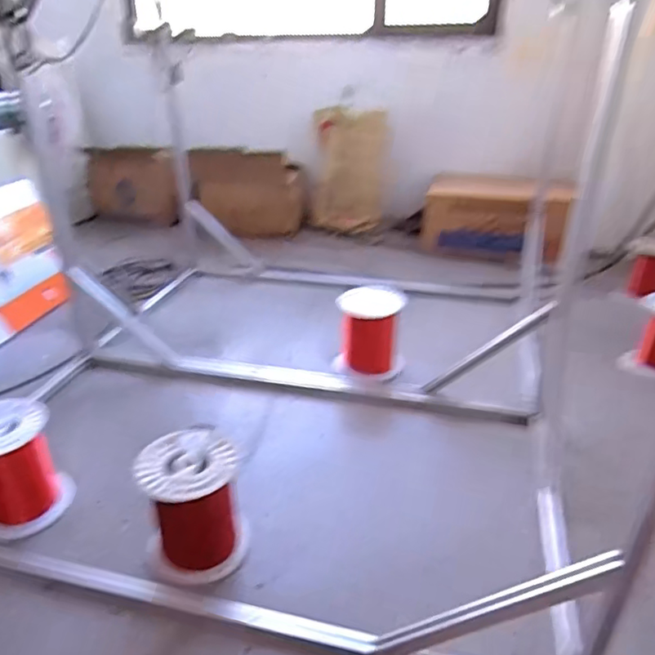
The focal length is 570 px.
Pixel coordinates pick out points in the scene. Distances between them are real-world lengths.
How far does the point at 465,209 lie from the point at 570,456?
5.261ft

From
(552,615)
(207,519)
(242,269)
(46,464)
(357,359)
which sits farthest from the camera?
(242,269)

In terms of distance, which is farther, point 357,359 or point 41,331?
point 41,331

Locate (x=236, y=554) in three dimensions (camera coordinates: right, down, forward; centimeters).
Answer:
(-18.8, 46.7, 112.8)

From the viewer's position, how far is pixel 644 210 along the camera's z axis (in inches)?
85.73

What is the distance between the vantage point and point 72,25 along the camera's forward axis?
1.525 metres

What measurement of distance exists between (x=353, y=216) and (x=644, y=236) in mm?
1282

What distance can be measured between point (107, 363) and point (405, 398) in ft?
3.103

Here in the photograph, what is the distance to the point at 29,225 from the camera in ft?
7.187

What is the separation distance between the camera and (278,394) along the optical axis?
168.6 cm

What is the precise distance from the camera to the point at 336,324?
1.984m

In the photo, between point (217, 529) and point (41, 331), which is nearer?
point (217, 529)

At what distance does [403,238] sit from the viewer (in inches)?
113.90

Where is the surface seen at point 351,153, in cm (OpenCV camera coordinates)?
(11.1, -81.7, 277.3)

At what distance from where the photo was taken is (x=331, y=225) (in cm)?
293.9

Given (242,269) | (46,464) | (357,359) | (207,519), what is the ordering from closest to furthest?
(207,519), (46,464), (357,359), (242,269)

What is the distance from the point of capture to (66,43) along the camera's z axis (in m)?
1.543

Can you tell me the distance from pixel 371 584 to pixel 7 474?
833 millimetres

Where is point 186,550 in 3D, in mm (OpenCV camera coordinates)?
(-283, 450, 1096)

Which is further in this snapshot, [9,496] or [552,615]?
[9,496]

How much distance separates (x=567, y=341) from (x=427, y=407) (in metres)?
0.444

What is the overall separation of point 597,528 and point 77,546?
1.157 metres

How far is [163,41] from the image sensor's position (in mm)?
2485
